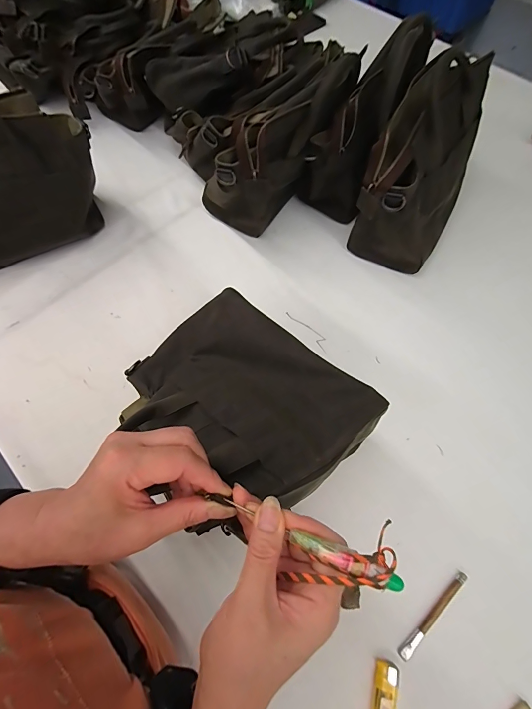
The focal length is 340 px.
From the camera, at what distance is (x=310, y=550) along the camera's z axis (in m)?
0.215

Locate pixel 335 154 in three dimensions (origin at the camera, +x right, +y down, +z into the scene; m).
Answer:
(0.097, -0.278, 0.476)

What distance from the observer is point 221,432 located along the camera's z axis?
337 millimetres

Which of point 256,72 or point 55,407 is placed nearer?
point 55,407

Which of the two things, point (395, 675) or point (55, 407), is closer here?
point (395, 675)

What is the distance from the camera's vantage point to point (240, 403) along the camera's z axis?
0.360 meters

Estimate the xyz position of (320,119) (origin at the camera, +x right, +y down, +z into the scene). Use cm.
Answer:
(7.3, -31.3, 45.8)

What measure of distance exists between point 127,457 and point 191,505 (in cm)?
5.7

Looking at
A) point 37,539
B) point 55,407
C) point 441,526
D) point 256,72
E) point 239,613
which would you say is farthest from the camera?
point 256,72

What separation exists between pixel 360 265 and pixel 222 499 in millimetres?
461

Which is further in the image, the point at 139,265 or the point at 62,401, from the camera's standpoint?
the point at 139,265

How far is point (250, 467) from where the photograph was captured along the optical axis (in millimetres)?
296

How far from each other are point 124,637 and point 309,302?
0.453 m

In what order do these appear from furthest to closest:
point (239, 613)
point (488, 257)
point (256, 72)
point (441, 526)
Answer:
1. point (488, 257)
2. point (256, 72)
3. point (441, 526)
4. point (239, 613)

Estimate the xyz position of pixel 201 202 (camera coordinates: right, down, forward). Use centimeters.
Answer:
(-11.5, -27.2, 61.3)

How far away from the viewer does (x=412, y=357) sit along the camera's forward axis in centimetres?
50.9

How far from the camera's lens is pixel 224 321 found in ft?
1.328

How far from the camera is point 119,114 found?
0.696 m

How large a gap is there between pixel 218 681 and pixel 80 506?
125mm

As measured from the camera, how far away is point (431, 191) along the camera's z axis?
1.573 feet

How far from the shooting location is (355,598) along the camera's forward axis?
37.8 centimetres

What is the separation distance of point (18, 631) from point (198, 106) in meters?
0.689

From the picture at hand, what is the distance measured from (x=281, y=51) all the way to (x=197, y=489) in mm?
703
